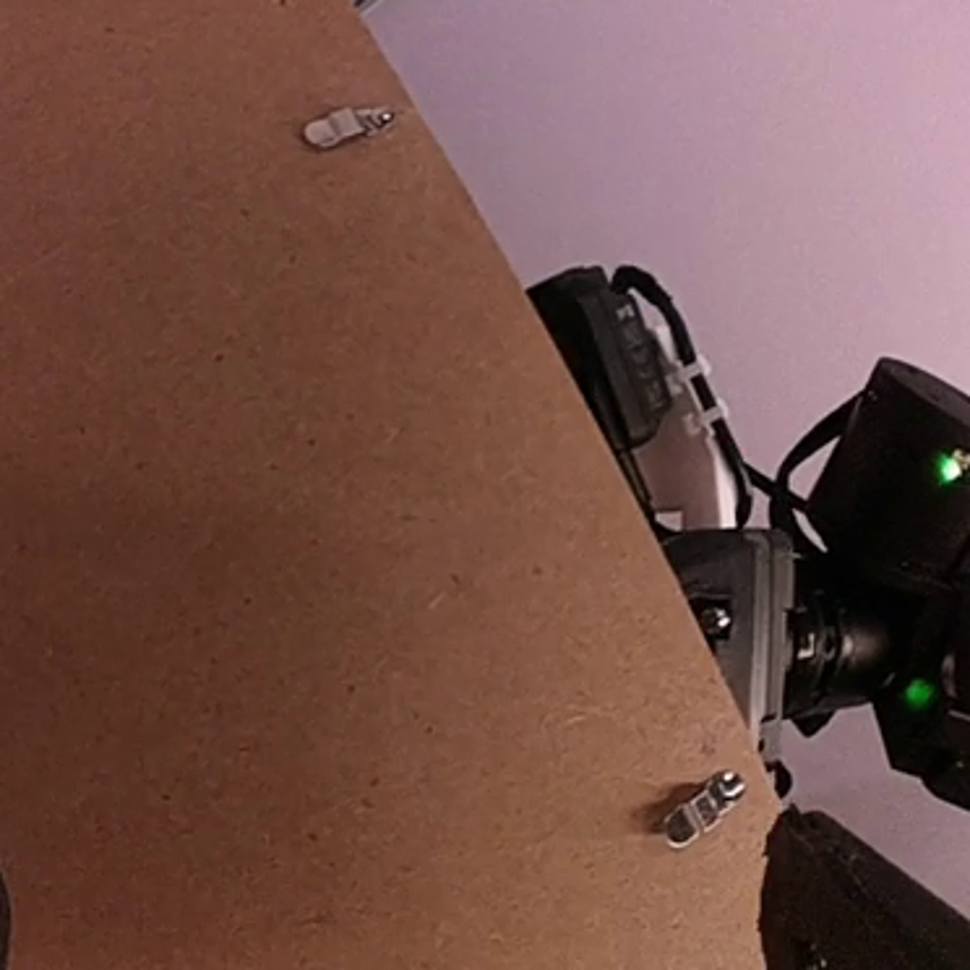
| gripper lateral delta to the brown board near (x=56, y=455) | 6.4 centimeters to the left |
| tool tip to the brown board along axis | 9.9 centimeters |
| the brown board height off gripper centerline, wrist view | 0.3 centimeters up |
